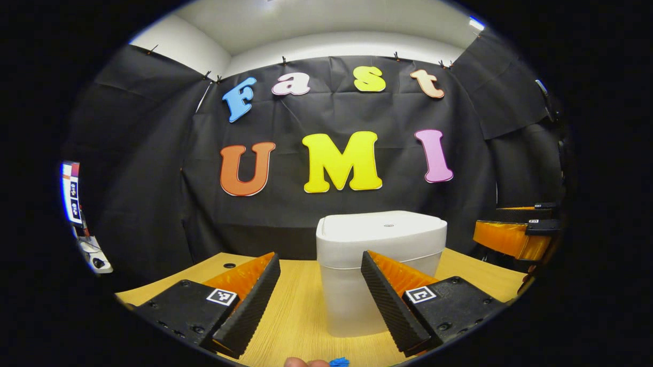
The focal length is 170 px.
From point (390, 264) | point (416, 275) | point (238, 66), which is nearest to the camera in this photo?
point (416, 275)

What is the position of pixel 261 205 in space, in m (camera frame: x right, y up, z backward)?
(-0.292, -0.114, -0.717)

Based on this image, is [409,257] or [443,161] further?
[443,161]

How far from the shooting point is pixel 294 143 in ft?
2.499

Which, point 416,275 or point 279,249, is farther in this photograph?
point 279,249

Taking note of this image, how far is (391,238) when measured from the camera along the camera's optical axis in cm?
18.8

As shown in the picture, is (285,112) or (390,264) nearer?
(390,264)

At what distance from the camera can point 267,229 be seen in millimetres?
695

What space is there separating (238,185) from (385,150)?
2.316 ft

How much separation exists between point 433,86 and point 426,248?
109.7cm

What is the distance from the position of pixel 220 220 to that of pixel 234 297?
801mm

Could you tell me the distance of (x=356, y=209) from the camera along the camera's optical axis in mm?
711

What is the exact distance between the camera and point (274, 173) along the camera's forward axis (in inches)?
29.27

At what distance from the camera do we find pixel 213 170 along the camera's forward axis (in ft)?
2.406

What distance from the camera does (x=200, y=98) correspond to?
736mm

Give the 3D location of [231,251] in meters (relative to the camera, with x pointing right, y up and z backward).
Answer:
(-0.469, -0.385, -0.692)

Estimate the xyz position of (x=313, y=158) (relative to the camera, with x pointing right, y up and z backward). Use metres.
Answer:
(-0.055, 0.124, -0.748)

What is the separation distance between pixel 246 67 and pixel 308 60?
0.443 m

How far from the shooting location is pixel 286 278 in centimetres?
49.1

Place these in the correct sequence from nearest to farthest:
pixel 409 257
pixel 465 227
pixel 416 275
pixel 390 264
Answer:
pixel 416 275 → pixel 390 264 → pixel 409 257 → pixel 465 227

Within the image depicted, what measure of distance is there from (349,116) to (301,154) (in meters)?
0.319

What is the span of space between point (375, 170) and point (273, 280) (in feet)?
2.231

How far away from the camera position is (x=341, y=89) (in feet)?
2.577
